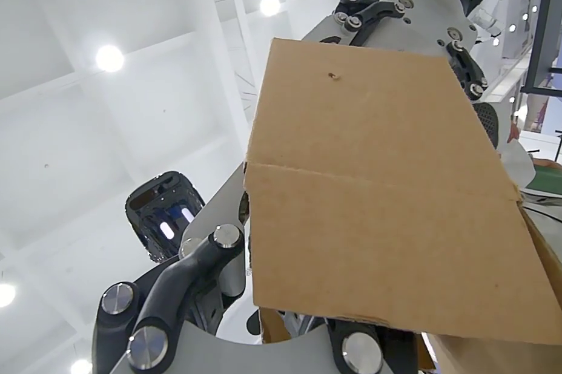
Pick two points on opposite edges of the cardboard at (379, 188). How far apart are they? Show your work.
Real size ≈ 7.3 cm
Edges: (245, 175), (518, 203)
Size in pixels = sqrt((518 - 245)^2 + (203 - 175)^2) = 274 px
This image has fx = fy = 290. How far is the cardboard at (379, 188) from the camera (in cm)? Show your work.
Depth = focal length * real size / size in pixels = 290 * 7.3 / 274 = 7.7 cm
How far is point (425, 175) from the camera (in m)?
0.078
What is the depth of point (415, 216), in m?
0.069
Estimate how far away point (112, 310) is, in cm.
7.1
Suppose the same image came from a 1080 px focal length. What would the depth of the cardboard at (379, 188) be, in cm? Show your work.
Depth = focal length * real size / size in pixels = 1080 * 7.3 / 274 = 28.8 cm
